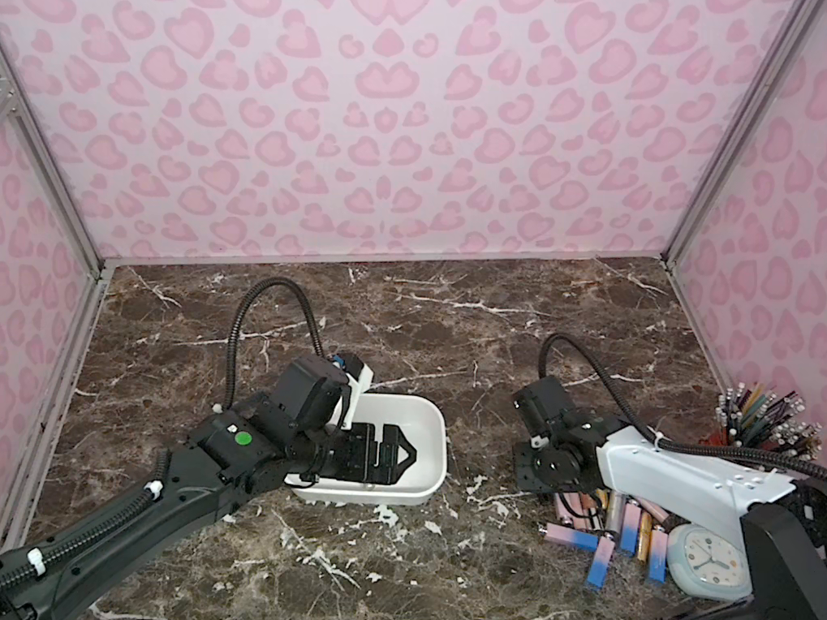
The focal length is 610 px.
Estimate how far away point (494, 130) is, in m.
1.062
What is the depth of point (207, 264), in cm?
125.1
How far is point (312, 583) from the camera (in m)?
0.842
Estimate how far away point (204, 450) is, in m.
0.544
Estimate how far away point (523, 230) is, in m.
1.240
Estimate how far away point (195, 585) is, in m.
0.842
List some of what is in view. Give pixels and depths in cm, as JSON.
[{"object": "bundle of coloured pencils", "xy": [754, 402], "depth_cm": 85.5}, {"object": "aluminium corner frame post", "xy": [4, 71], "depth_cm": 93.2}]
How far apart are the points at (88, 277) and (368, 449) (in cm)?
86.2
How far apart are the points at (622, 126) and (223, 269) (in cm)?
79.3
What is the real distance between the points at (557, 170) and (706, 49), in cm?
28.8
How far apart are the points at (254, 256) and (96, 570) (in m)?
0.882
